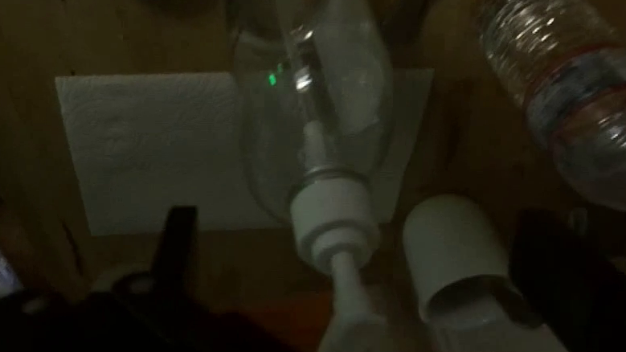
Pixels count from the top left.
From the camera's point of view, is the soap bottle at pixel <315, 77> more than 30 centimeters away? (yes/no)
no
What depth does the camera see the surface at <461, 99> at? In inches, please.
roughly 19.2 inches
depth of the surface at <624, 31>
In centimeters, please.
roughly 45.8 centimeters
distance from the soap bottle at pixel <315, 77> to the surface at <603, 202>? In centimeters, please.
roughly 18.0 centimeters
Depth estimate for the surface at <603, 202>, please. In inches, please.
roughly 12.9 inches
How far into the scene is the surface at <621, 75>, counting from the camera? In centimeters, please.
roughly 32.9 centimeters
